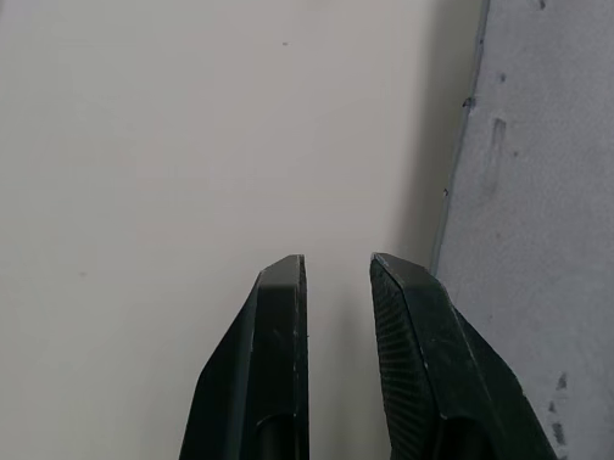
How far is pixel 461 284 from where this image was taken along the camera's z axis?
108 millimetres

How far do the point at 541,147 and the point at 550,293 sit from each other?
33 millimetres

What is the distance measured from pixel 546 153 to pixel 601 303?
34 mm

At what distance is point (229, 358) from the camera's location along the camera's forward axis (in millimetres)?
71

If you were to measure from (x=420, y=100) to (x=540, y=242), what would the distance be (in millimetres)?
56

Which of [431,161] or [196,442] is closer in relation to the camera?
[196,442]

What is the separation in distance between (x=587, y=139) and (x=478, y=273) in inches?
1.53

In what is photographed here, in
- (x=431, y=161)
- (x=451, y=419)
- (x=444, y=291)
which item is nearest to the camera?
(x=451, y=419)

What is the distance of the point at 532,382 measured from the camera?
0.334 ft

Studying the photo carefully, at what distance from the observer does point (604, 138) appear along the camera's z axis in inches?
4.23

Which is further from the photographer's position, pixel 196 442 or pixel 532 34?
pixel 532 34

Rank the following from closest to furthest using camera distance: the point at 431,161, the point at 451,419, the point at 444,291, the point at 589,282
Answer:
the point at 451,419, the point at 444,291, the point at 589,282, the point at 431,161

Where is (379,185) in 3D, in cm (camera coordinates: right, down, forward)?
(2.1, -1.3, 14.2)

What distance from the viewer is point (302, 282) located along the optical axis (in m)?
0.091

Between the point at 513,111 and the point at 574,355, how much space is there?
0.055m

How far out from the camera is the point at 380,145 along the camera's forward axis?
0.473 feet

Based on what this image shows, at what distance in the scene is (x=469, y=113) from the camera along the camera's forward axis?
11.5cm

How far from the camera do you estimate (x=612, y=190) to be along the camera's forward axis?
105 mm

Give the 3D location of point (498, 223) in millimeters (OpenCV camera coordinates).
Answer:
(43, -2, 108)

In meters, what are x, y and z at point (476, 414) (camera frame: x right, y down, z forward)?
(0.021, 0.023, 0.060)

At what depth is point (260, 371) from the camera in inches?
2.60

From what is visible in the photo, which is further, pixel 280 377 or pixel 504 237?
pixel 504 237
